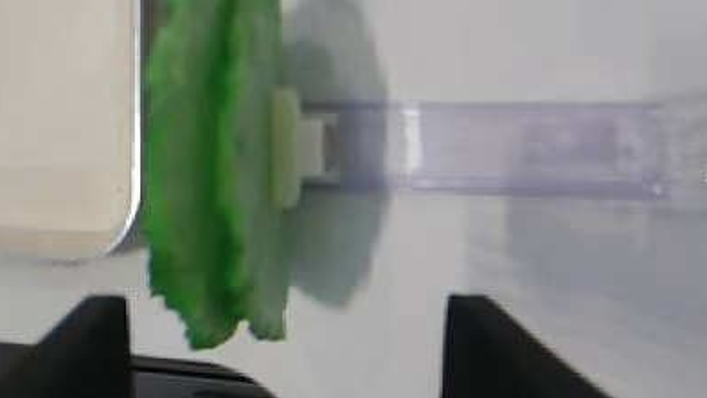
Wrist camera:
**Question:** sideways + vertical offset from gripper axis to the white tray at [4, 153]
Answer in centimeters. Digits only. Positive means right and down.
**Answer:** (-11.4, 5.8)

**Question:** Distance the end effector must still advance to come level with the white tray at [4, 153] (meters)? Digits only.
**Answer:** 0.234

